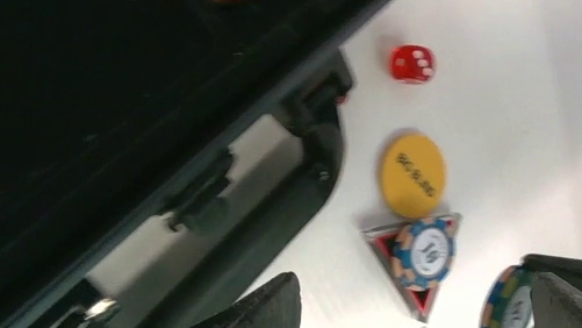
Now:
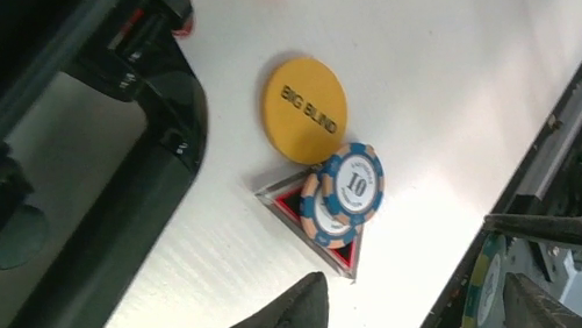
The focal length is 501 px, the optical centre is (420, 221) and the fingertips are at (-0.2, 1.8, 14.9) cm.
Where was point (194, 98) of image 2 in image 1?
[337, 145]
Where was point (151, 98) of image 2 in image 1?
[314, 139]
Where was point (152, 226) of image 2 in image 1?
[286, 232]
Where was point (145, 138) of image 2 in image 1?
[299, 168]
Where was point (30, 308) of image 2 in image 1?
[198, 270]
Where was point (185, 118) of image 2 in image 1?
[329, 158]
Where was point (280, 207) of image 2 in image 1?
[379, 245]
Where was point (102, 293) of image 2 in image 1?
[240, 277]
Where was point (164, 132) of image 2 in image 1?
[312, 165]
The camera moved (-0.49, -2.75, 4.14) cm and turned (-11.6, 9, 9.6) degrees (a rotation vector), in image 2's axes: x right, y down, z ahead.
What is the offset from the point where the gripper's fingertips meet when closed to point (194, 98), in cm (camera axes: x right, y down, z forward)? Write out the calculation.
Match in image 1: (337, 145)
Lens distortion: small
Without the rotation = (337, 145) rotated by (11.6, -9, -9.6) degrees = (225, 55)
Parallax in y = 55 − 98 = -43 px
Pixels from centre = 55 − 221 = -166 px
Depth = (focal length × move down − pixels from centre × move ahead) / parallax = (501 × (-2.75) − (-166) × 4.14) / (-43) = (-1377.75 − (-687.24)) / (-43) = -690.51 / (-43) = 16.1 cm
Right of the camera = (x − centre x) × depth / focal length = (194 − 420) × 16.1 / 501 = -7.3 cm
Down from the camera = (y − centre y) × depth / focal length = (98 − 221) × 16.1 / 501 = -4.0 cm
Offset = (right, down, depth) − fingertips = (-7.3, -4.0, 16.1) − (-0.2, 1.8, 14.9) = (-7.1, -5.8, 1.2) cm
Would the fingertips close on that exact spot? no
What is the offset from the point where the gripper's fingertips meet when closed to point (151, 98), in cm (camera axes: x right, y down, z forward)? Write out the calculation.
Match in image 1: (314, 139)
Lens distortion: small
Without the rotation = (314, 139) rotated by (11.6, -9, -9.6) degrees = (197, 51)
Parallax in y = 51 − 98 = -47 px
Pixels from centre = 51 − 221 = -170 px
Depth = (focal length × move down − pixels from centre × move ahead) / parallax = (501 × (-2.75) − (-170) × 4.14) / (-47) = (-1377.75 − (-703.8)) / (-47) = -673.95 / (-47) = 14.3 cm
Right of the camera = (x − centre x) × depth / focal length = (151 − 420) × 14.3 / 501 = -7.7 cm
Down from the camera = (y − centre y) × depth / focal length = (98 − 221) × 14.3 / 501 = -3.5 cm
Offset = (right, down, depth) − fingertips = (-7.7, -3.5, 14.3) − (-0.2, 1.8, 14.9) = (-7.5, -5.3, -0.6) cm
Would the fingertips close on that exact spot? no
